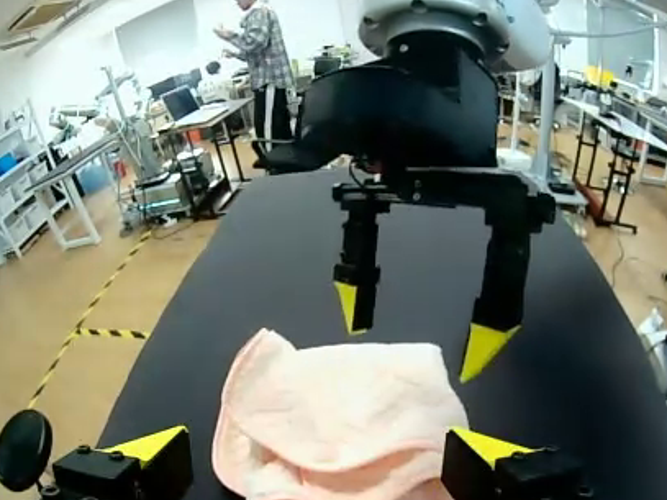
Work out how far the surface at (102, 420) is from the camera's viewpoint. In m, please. 1.067 m
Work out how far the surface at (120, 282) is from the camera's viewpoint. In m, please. 1.867 m
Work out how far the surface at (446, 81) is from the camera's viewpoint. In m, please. 0.154 m
